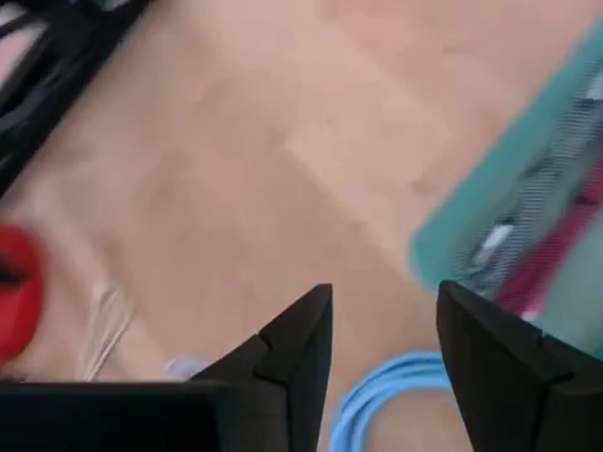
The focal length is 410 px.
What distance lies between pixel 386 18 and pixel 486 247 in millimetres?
177

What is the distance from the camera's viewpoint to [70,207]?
40.8cm

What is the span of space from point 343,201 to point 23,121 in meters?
0.329

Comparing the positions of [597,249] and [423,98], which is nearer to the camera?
[597,249]

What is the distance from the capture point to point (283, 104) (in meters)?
0.317

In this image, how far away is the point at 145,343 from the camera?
354 millimetres

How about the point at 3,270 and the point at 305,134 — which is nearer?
the point at 3,270

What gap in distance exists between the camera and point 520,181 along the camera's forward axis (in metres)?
0.239

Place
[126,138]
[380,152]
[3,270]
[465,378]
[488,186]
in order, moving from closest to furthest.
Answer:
1. [465,378]
2. [3,270]
3. [488,186]
4. [380,152]
5. [126,138]

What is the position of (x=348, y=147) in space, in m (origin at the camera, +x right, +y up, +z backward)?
(0.035, 0.056, -0.290)

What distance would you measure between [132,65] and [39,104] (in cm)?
10.0

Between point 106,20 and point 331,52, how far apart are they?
219 millimetres

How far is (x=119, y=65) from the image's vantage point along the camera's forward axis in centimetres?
39.8

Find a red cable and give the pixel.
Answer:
[592,206]

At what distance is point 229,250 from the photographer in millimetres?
326

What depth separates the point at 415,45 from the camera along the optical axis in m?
0.275

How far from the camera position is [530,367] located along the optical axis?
0.058 m

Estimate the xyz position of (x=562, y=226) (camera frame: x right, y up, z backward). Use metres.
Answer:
(0.150, 0.000, -0.219)
